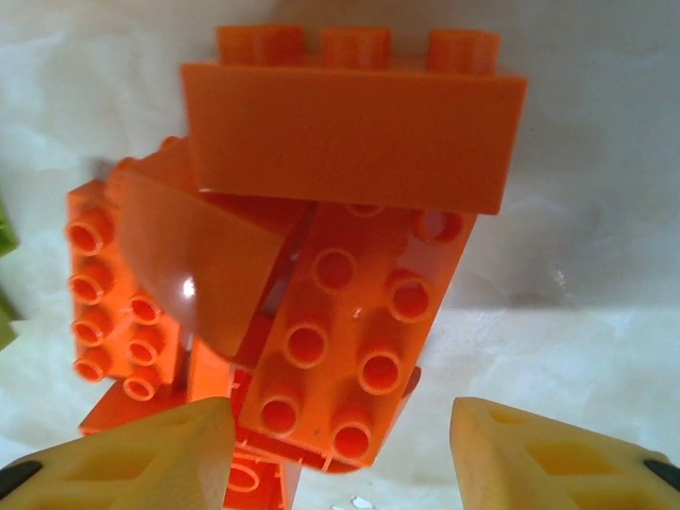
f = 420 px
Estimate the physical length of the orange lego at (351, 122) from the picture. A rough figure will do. around 5 centimetres
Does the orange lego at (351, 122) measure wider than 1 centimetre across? Yes
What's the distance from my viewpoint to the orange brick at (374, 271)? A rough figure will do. Roughly 8 centimetres from the viewpoint.
